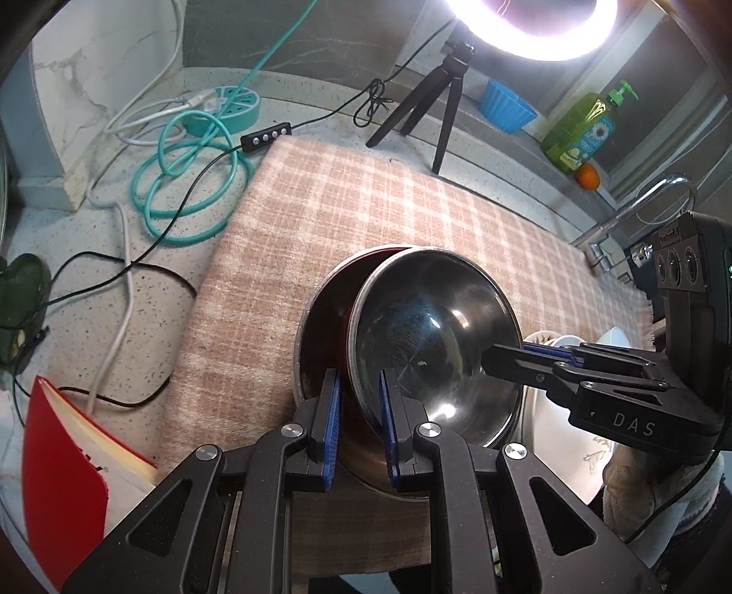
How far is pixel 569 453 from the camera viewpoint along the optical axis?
0.212m

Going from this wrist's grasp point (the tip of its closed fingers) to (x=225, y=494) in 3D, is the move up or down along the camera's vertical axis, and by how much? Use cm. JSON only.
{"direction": "down", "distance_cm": 2.2}

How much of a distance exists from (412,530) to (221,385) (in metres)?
0.180

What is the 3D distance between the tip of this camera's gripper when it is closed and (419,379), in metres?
0.049

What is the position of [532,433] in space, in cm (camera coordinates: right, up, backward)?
(12.7, -9.7, -16.4)

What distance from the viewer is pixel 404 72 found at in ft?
1.219

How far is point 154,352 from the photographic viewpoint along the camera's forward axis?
0.178 meters

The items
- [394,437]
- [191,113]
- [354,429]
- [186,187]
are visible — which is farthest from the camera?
[186,187]

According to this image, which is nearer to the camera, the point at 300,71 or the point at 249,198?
the point at 249,198

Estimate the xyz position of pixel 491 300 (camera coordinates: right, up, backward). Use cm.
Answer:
(8.0, 0.1, -16.1)

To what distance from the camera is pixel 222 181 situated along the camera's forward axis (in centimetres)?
26.2

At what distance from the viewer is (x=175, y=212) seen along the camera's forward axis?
0.226 metres

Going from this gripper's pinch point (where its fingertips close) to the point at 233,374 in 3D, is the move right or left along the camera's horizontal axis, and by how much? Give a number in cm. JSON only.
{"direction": "left", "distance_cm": 8.6}

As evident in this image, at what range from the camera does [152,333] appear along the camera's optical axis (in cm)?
18.3

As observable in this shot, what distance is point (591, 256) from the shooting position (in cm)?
39.6

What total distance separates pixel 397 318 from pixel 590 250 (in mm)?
488

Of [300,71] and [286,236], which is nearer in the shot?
[286,236]

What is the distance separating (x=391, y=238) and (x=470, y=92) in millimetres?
435

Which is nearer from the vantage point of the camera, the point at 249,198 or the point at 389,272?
the point at 389,272

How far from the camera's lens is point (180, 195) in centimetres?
24.0

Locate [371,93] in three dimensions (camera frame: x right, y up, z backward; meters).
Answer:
(0.013, 0.265, -0.283)

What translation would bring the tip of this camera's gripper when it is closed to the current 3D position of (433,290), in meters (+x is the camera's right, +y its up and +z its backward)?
(0.043, 0.042, -0.035)

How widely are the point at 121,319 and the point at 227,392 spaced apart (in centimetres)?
12.6

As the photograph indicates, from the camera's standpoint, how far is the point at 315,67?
0.320 metres

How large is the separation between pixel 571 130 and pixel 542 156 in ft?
0.316

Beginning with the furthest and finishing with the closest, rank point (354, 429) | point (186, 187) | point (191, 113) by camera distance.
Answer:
point (186, 187) → point (191, 113) → point (354, 429)

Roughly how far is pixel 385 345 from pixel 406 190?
0.210m
